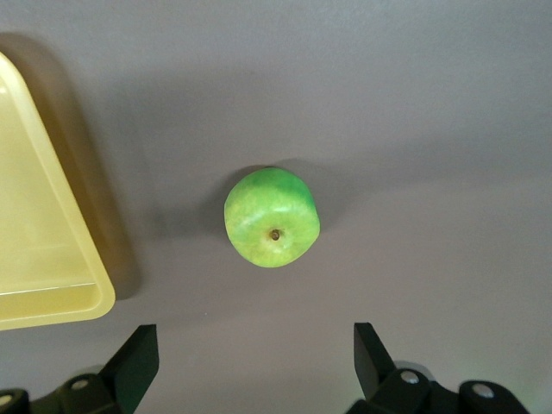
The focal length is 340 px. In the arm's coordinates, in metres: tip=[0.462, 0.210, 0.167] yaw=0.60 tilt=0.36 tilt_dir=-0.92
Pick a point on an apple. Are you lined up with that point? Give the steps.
Apple: pixel (272, 218)
Where the gripper would land: (259, 225)
Gap right in the image: about 0.010 m
Gap up in the image: about 0.005 m
Image right, in the arm's axes = (cos(yaw), sin(yaw)) = (cos(0.60), sin(0.60)) = (0.825, 0.565)
Image up, in the arm's axes = (-sin(yaw), cos(yaw)) = (-0.565, 0.825)
Move = gap right * image right + gap up * image up = 0.010 * (0.825, 0.565) + 0.005 * (-0.565, 0.825) = (0.005, 0.010) m
Target = tip + move = (0.462, 0.210) + (0.005, 0.010) = (0.467, 0.220) m
Distance to move = sqrt(0.005^2 + 0.010^2) = 0.011 m
Lined up (within 0.02 m)? 0.011 < 0.02, so yes
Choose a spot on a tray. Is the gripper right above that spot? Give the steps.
Tray: pixel (52, 297)
Where the gripper would land: (259, 225)
Gap right in the image: about -0.224 m
Gap up in the image: about -0.112 m
Image right, in the arm's axes = (cos(yaw), sin(yaw)) = (cos(0.60), sin(0.60)) = (0.825, 0.565)
Image up, in the arm's axes = (-sin(yaw), cos(yaw)) = (-0.565, 0.825)
Move = gap right * image right + gap up * image up = -0.224 * (0.825, 0.565) + (-0.112) * (-0.565, 0.825) = (-0.122, -0.219) m
Target = tip + move = (0.462, 0.210) + (-0.122, -0.219) = (0.340, -0.009) m
Distance to move = sqrt((-0.122)^2 + (-0.219)^2) = 0.251 m
Lined up (within 0.02 m)? 0.251 >= 0.02, so no
